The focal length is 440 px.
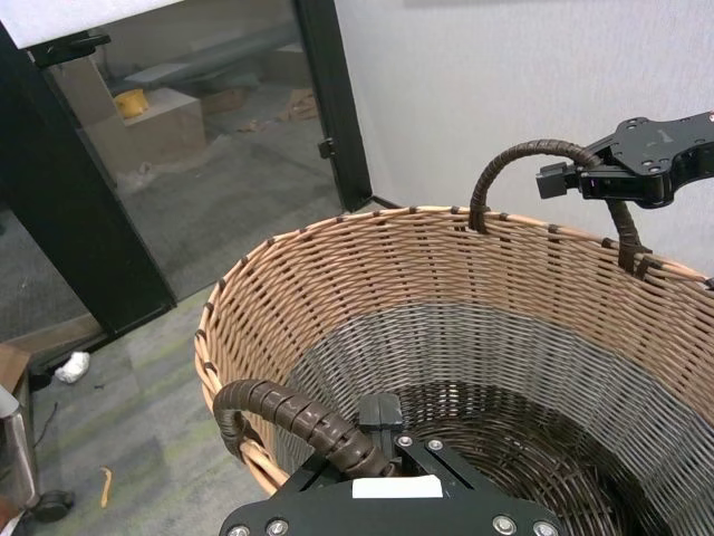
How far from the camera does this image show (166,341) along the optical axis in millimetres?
1732

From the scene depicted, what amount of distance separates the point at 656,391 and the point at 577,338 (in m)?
0.074

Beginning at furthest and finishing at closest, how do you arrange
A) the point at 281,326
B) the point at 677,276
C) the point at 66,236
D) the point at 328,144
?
the point at 328,144 > the point at 66,236 > the point at 281,326 > the point at 677,276

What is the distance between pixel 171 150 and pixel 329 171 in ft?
2.385

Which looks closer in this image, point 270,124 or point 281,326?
point 281,326

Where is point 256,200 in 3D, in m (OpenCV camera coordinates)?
(-0.431, -0.323, 1.970)

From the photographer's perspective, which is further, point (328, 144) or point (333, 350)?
point (328, 144)

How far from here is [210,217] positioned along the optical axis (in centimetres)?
187.9

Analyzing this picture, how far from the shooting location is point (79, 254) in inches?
62.46

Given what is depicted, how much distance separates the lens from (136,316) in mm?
1820

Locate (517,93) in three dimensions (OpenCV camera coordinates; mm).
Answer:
(469, -508, 1236)

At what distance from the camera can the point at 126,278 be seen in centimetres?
172.6

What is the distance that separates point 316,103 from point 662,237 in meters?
1.410

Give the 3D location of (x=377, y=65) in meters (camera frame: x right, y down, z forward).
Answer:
(0.099, -0.800, 1.686)

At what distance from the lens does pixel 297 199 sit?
2087 millimetres

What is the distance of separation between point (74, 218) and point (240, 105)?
74.6 centimetres

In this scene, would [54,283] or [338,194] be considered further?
[338,194]

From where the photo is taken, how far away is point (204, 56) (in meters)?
1.585

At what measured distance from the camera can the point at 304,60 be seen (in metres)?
1.797

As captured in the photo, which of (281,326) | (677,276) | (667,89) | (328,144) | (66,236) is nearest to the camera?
(677,276)

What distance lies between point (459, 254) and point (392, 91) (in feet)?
4.654

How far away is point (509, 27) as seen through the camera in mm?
1159

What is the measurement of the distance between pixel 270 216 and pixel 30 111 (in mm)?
962
